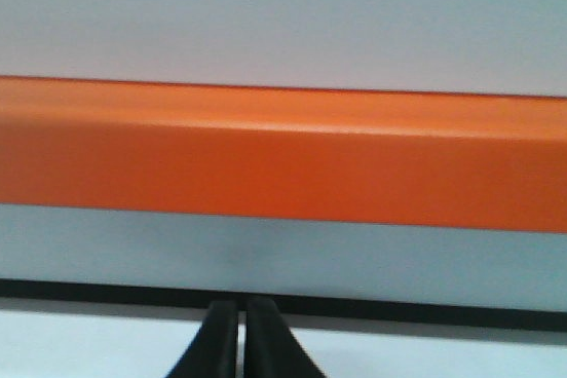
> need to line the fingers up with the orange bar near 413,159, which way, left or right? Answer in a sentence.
To line up with the orange bar near 413,159, the gripper must shift right.
